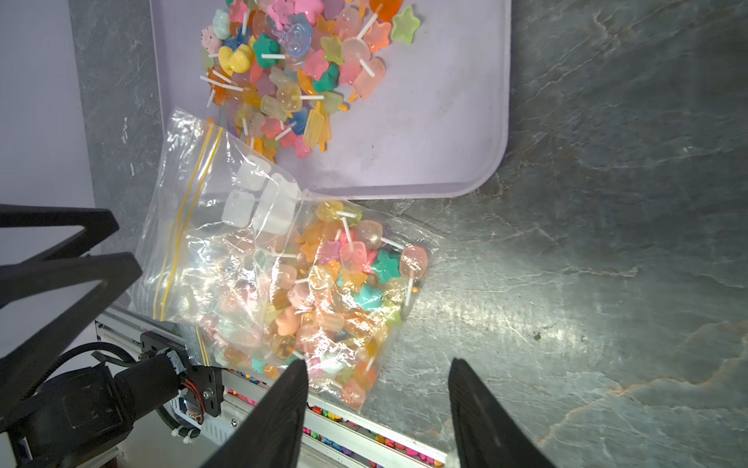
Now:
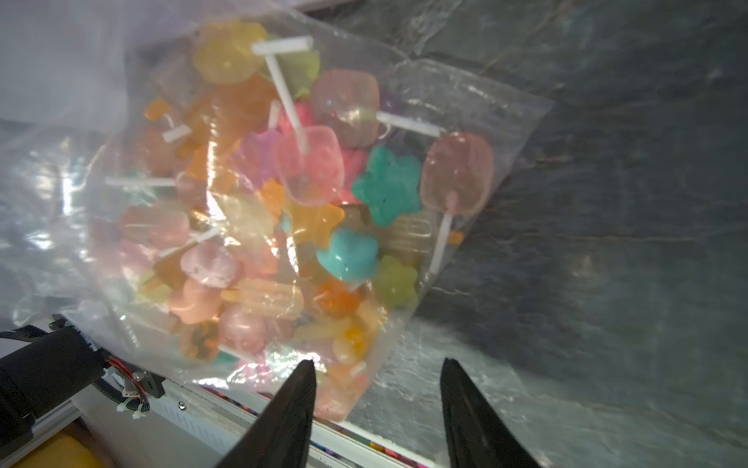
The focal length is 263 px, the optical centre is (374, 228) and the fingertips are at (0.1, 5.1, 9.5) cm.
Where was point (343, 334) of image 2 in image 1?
[363, 342]
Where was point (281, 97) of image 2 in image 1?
[344, 228]
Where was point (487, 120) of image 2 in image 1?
[425, 241]
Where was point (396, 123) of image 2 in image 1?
[387, 242]
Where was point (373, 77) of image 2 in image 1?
[379, 223]
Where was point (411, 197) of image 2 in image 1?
[395, 271]
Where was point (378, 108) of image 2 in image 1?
[381, 235]
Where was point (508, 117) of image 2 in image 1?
[432, 242]
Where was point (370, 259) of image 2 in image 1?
[378, 299]
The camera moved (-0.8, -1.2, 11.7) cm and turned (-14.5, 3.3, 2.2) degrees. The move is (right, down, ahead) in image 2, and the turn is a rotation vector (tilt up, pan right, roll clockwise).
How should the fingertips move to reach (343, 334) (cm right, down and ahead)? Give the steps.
Match in image 1: (363, 342)
Lens distortion: small, but non-square pixels can throw off triangulation
Estimated depth: about 11.1 cm
Right of the camera: about -1.3 cm
Down from the camera: about 4.2 cm
From the fingertips = (right, down, depth) - fingertips = (-1.3, 4.2, 11.1) - (0.1, 5.1, 9.5) = (-1.4, -0.9, 1.6) cm
Between the fingers? no
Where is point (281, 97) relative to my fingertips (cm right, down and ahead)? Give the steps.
Match in image 1: (344, 228)
Lens distortion: small, but non-square pixels can throw off triangulation
Estimated depth: about 8.0 cm
Right of the camera: about -2.9 cm
Down from the camera: about -3.7 cm
From the fingertips = (right, down, depth) - fingertips = (-2.9, -3.7, 8.0) - (0.1, 5.1, 9.5) = (-3.0, -8.8, -1.5) cm
Between the fingers? no
